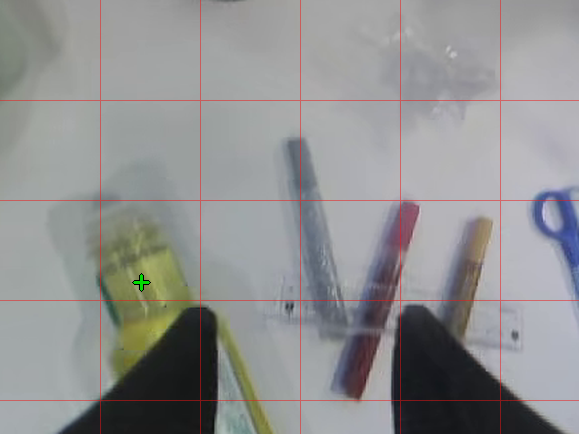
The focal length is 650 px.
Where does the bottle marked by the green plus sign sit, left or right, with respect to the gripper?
Left.
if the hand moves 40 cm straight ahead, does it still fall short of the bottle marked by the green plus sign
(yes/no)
No.
